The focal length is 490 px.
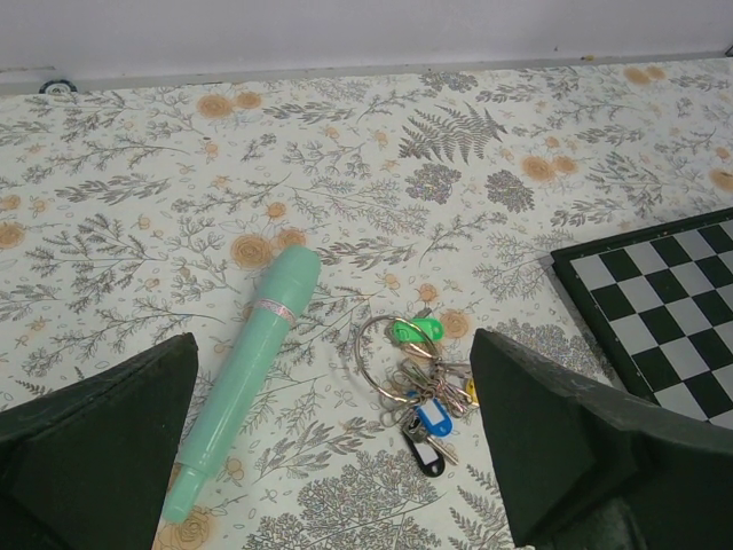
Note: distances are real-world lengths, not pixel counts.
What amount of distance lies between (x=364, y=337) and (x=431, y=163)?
0.238 metres

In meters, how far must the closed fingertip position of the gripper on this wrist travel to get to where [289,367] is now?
0.280

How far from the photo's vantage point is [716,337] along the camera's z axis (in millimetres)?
495

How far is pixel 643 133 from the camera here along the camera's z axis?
0.678 metres

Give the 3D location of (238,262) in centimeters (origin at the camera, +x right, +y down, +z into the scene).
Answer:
(-12.1, -1.1, 45.8)

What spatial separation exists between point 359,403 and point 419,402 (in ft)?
0.172

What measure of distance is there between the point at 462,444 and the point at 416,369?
72 millimetres

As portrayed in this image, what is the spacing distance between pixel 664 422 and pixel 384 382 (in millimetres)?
355

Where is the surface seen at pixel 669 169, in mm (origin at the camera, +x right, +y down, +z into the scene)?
(387, -135, 648)

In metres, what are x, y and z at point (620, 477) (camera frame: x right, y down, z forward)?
(0.037, 0.029, 0.072)

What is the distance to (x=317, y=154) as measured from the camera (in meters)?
0.548

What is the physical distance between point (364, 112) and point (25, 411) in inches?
22.22

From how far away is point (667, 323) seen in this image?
49.3cm

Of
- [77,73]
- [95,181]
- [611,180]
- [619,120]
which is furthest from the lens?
[619,120]

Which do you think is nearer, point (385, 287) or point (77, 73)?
point (385, 287)

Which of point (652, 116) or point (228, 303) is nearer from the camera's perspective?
point (228, 303)

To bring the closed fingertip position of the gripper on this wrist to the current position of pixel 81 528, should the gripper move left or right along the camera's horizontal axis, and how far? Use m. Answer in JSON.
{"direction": "left", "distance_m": 0.039}

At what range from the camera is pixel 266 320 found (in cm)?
39.6

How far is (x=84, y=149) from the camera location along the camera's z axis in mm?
492

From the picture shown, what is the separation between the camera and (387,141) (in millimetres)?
578

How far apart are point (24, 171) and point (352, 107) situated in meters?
0.361

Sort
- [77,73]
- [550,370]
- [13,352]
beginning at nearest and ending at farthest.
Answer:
[550,370]
[13,352]
[77,73]

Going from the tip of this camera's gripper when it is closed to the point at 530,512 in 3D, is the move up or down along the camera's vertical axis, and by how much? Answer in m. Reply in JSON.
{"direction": "down", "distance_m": 0.030}

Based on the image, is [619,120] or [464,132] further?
[619,120]

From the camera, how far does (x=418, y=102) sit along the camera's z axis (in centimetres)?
62.6

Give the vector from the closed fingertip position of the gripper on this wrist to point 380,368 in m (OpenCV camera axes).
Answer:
(0.023, 0.062, 0.285)

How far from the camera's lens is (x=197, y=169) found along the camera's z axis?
506 millimetres
